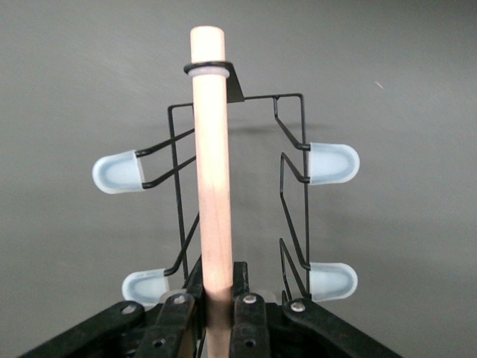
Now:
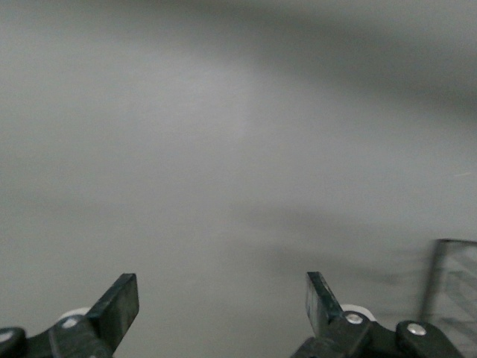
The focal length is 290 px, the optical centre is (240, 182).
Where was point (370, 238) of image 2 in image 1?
[271, 181]
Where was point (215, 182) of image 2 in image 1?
[67, 130]
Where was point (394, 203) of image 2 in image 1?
[294, 132]
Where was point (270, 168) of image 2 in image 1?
[131, 104]
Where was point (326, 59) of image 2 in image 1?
out of view
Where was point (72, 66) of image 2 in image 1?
out of view
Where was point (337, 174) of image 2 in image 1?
hidden
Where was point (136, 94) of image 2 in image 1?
out of view
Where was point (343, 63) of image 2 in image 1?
out of view
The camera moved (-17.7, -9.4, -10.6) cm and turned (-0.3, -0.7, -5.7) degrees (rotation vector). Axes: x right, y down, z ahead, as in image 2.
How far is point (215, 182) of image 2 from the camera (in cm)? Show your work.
Same point in image 1: (67, 130)
Lens distortion: small
With the camera's turn undone = (67, 130) rotated by (0.3, 0.7, 5.7) degrees = (78, 112)
Disparity in x = 78 - 215 = -137 px
Pixels from centre = 78 - 240 = -162 px
Depth = (focal length · move right - pixels from centre · move ahead) / disparity = (290 · (-17.7) - (-162) · (-10.6)) / (-137) = (-5133 - 1717.2) / (-137) = -6850.2 / (-137) = 50.0 cm
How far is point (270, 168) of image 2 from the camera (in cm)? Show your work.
Same point in image 1: (131, 104)
Lens distortion: small
With the camera's turn undone = (131, 104) rotated by (0.3, 0.7, 5.7) degrees = (143, 92)
Disparity in x = 143 - 270 = -127 px
Pixels from centre = 143 - 240 = -97 px
Depth = (focal length · move right - pixels from centre · move ahead) / disparity = (290 · (-17.7) - (-97) · (-10.6)) / (-127) = (-5133 - 1028.2) / (-127) = -6161.2 / (-127) = 48.5 cm
